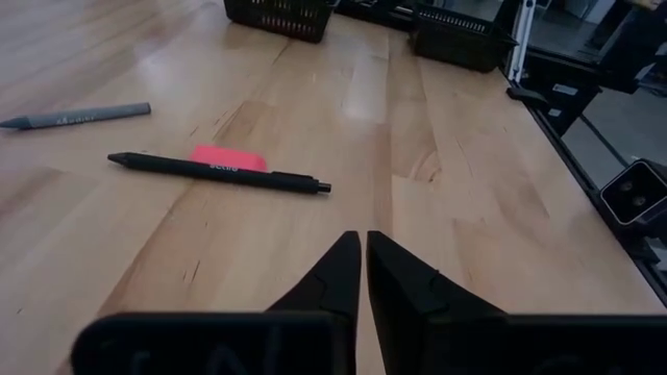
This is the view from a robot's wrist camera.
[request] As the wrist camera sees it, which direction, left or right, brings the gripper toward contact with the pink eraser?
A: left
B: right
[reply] A
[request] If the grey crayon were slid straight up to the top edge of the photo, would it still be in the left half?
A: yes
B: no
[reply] A
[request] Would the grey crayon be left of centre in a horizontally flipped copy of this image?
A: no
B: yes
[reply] A
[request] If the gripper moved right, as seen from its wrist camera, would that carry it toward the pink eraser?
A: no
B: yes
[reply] A
